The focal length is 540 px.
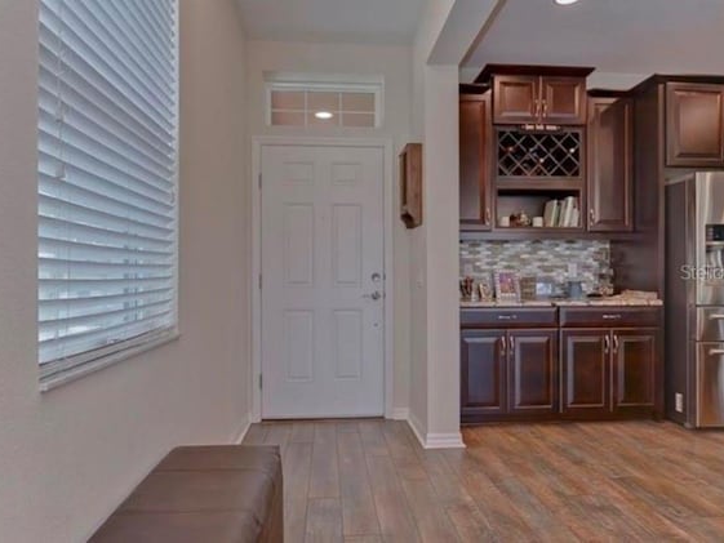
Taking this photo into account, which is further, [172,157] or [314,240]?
[314,240]

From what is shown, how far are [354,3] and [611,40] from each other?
190 cm

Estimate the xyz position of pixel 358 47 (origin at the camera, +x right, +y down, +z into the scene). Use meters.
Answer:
(-0.03, -1.71, 4.09)

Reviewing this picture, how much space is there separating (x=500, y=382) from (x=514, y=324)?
1.43ft

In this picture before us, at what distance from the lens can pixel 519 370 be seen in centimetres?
395

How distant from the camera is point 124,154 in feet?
5.30

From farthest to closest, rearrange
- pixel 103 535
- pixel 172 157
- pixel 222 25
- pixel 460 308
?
pixel 460 308 > pixel 222 25 > pixel 172 157 > pixel 103 535

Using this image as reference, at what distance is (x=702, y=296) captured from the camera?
3.81 metres

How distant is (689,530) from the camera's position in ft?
7.73

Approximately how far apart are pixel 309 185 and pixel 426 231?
3.67 ft

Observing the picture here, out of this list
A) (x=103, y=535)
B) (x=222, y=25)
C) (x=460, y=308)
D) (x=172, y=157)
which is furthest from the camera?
(x=460, y=308)

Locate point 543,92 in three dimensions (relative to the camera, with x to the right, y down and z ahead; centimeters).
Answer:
(138, -136, 410)

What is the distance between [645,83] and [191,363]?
3.84 meters

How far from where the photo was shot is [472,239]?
4.29 m

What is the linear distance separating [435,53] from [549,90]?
1.28m

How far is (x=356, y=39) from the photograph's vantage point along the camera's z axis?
3988 mm

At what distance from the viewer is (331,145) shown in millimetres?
4110

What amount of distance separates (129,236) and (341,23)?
8.82 feet

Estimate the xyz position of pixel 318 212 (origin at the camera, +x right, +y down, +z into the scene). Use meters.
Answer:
(-0.34, -0.46, 4.12)

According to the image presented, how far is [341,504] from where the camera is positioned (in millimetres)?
2614

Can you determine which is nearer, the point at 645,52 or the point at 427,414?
the point at 427,414

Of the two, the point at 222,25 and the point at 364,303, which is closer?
the point at 222,25

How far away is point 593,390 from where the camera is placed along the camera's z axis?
4.02m
